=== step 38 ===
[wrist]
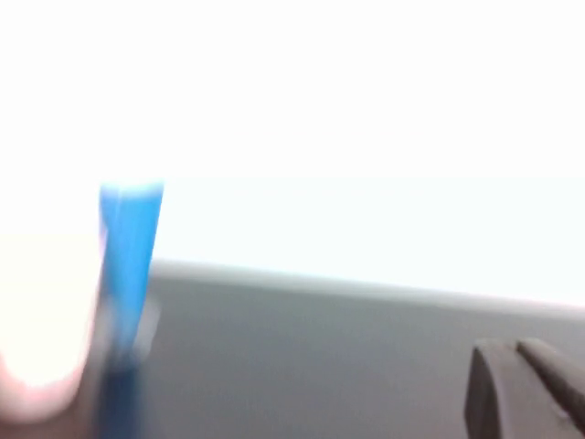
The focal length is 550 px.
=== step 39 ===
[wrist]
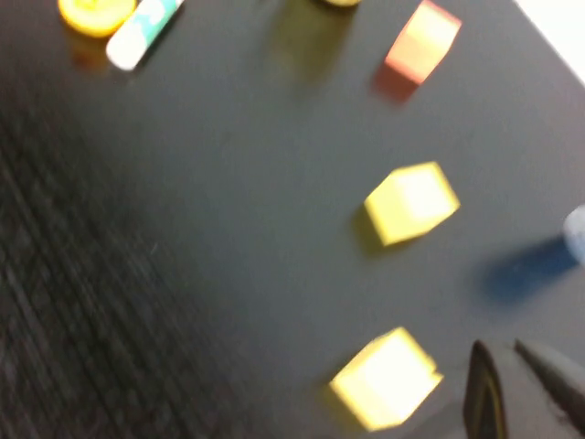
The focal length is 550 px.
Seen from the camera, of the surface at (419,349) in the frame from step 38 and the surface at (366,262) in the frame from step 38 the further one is the surface at (366,262) in the frame from step 38.
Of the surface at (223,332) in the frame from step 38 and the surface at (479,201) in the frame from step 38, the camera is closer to the surface at (223,332) in the frame from step 38.
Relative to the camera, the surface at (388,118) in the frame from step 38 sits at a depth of 54.2 centimeters.
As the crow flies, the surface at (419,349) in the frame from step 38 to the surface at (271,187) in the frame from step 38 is 21.2 centimeters.
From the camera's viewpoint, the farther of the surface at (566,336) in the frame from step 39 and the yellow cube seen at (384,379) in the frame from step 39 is the surface at (566,336) in the frame from step 39.
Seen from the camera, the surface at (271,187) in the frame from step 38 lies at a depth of 55.9 centimeters.
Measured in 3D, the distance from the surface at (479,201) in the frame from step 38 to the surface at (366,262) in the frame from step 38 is 13.3 centimeters.
